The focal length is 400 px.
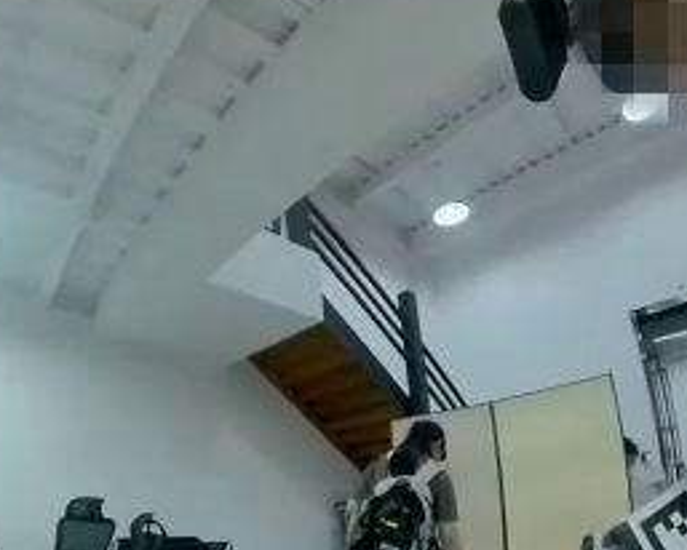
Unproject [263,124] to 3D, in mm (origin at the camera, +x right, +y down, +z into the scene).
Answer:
(-392, -797, 2116)

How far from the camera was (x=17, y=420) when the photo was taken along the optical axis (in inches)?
110.61

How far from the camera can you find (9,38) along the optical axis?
1622 mm

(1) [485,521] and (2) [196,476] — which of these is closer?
(1) [485,521]

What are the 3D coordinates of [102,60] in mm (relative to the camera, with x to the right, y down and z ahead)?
(-1193, -1215, 1902)

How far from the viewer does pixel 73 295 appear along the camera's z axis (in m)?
3.751

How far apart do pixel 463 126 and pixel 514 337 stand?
3.734 meters

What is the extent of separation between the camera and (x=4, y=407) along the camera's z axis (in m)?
2.770

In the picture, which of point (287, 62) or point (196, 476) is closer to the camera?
point (287, 62)

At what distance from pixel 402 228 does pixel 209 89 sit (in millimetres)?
7885

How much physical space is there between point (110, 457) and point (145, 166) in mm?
2844

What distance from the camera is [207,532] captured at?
12.084 ft

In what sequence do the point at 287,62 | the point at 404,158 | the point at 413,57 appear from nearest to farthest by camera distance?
the point at 413,57 < the point at 287,62 < the point at 404,158

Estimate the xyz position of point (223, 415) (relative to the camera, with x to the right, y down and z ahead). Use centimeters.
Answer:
(-145.3, 169.1, 458.8)

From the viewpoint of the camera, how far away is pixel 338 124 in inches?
78.36

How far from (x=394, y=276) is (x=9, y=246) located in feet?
21.737

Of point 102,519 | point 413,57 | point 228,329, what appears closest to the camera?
point 413,57

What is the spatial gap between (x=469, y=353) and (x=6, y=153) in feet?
24.772

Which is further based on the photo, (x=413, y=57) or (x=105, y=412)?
(x=105, y=412)

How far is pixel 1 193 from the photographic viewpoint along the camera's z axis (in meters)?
2.446

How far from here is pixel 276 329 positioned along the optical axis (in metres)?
4.019

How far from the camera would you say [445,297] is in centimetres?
853.2

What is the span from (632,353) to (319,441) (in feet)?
17.243
